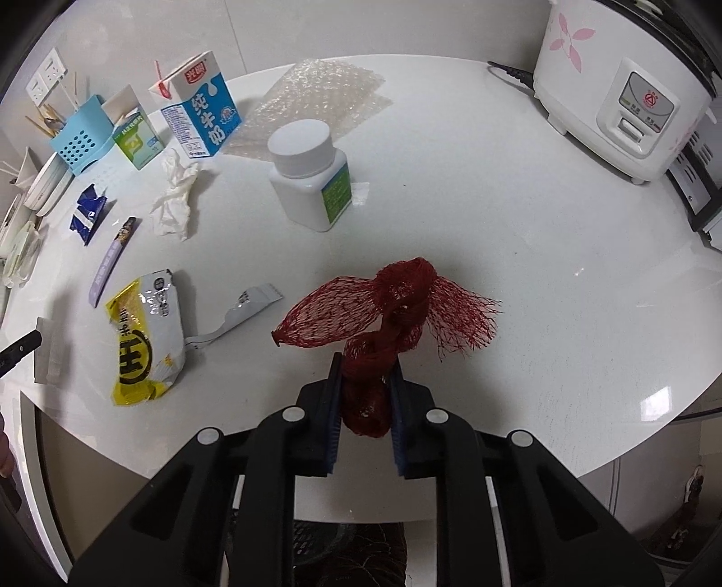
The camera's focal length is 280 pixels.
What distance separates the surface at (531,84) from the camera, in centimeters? 24.7 centimeters
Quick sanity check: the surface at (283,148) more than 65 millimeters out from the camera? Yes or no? yes
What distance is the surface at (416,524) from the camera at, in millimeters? 116 millimeters
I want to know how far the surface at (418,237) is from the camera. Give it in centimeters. 18.4 centimeters
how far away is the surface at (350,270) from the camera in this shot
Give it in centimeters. 17.7 centimeters
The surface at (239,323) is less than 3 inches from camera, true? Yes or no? no
